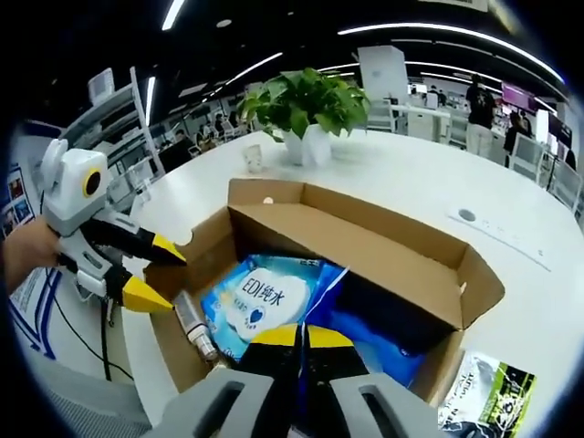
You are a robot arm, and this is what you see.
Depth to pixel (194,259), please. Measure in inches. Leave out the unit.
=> 9.4
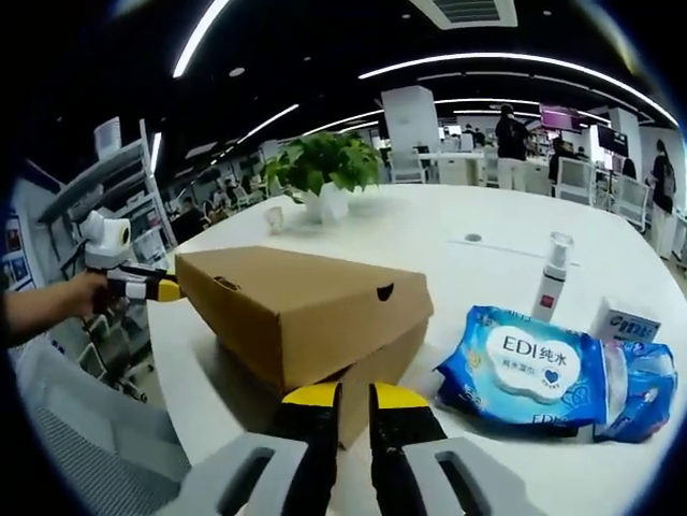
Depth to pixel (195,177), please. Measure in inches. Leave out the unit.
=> 179.5
